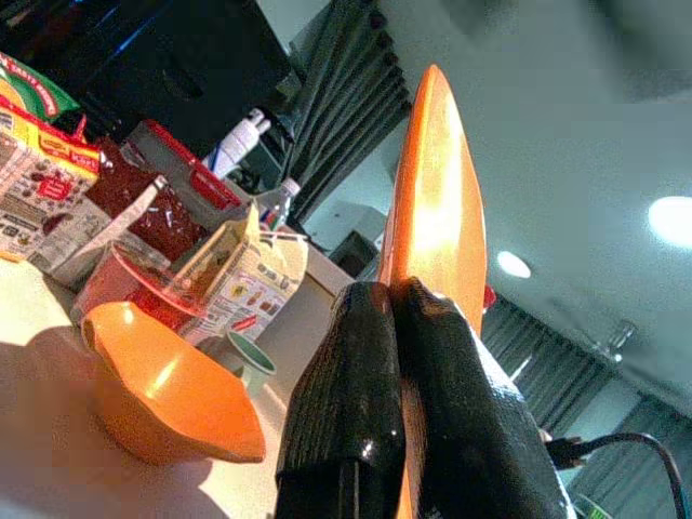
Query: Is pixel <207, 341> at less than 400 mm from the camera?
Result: No.
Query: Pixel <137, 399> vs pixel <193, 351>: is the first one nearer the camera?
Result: Yes.
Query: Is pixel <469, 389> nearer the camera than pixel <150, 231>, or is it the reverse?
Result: pixel <469, 389>
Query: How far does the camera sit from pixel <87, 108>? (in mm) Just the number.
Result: 567
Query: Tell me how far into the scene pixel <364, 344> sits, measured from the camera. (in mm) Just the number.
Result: 68
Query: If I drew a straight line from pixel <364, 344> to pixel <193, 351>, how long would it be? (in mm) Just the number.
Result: 449
